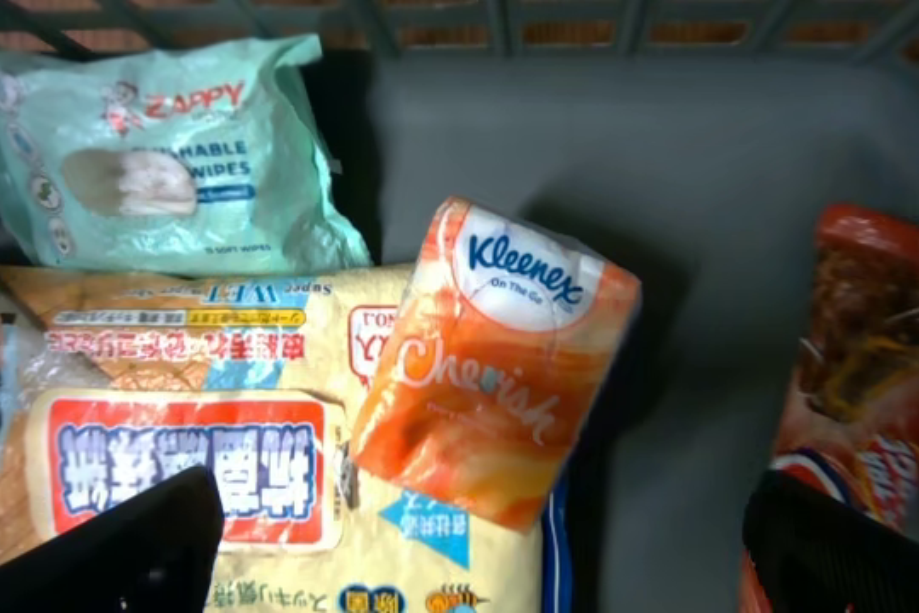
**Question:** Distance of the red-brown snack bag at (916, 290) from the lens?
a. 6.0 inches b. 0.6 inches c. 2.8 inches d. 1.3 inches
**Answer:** a.

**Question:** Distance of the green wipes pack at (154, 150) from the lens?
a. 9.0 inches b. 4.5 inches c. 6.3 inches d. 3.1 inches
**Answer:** c.

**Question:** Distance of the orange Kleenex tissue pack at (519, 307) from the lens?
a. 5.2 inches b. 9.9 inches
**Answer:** a.

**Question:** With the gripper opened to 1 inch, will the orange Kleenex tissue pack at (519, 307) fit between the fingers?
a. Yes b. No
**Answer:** b.

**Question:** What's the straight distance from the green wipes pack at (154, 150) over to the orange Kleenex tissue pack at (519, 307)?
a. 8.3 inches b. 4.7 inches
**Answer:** b.

